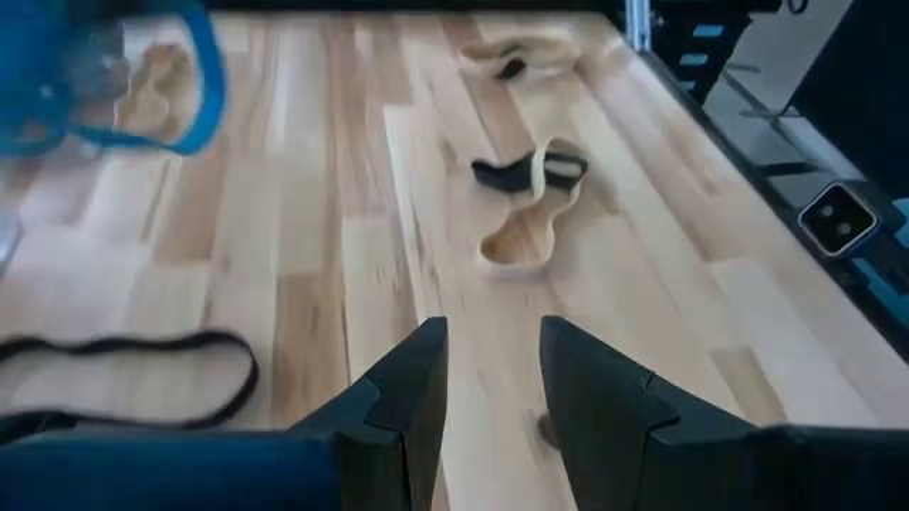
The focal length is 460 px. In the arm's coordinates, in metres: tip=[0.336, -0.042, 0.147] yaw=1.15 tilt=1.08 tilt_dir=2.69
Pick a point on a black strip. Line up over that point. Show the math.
Black strip: pixel (26, 423)
Where the gripper would land: (460, 507)
Offset right in the picture ≈ -0.219 m
Offset up in the picture ≈ 0.031 m
Picture right, in the arm's axes = (cos(yaw), sin(yaw)) = (cos(1.15), sin(1.15)) = (0.408, 0.913)
Picture up, in the arm's axes = (-sin(yaw), cos(yaw)) = (-0.913, 0.408)
Move = offset right × picture right + offset up × picture up = -0.219 × (0.408, 0.913) + 0.031 × (-0.913, 0.408) = (-0.118, -0.187) m
Goal = tip + move = (0.336, -0.042) + (-0.118, -0.187) = (0.218, -0.229) m
Length of the move = √((-0.118)² + (-0.187)²) = 0.221 m
Lined up before the move (within 0.02 m)? 0.221 ≥ 0.02, so no
